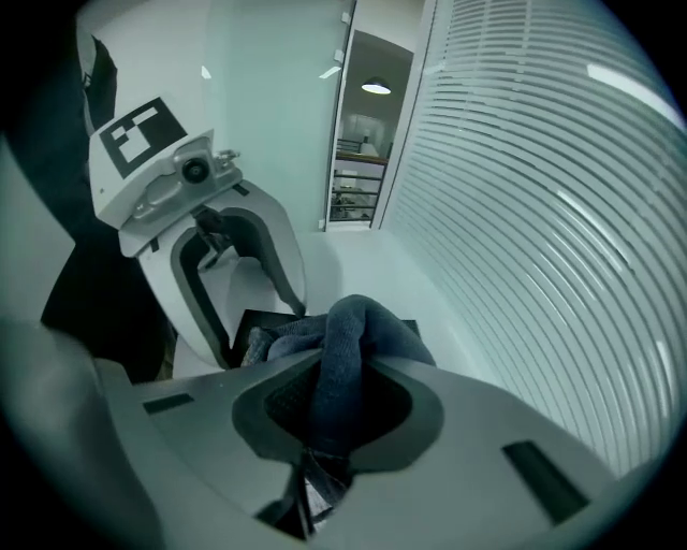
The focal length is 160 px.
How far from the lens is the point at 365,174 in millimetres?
2008

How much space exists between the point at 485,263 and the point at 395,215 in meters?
0.306

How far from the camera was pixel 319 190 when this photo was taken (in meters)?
1.149

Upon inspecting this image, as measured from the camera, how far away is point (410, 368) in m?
0.076

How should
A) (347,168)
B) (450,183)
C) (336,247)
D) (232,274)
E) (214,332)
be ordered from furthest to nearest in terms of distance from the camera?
1. (347,168)
2. (450,183)
3. (336,247)
4. (232,274)
5. (214,332)

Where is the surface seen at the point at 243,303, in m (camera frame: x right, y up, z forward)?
(-0.096, -0.032, 0.137)

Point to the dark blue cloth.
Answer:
[347,353]

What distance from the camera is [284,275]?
104mm

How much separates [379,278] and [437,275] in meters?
0.268

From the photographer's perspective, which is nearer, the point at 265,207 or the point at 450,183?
the point at 265,207

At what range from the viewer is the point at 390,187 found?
48.1cm

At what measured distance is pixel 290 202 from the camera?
116.9 centimetres

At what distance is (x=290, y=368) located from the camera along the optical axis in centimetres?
7.1

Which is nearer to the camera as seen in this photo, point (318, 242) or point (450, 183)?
point (318, 242)

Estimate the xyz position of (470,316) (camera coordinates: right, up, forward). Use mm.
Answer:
(281, -102, 294)

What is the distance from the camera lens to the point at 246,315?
0.122 metres

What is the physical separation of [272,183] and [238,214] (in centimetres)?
121.7

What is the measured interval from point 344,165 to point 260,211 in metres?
2.259
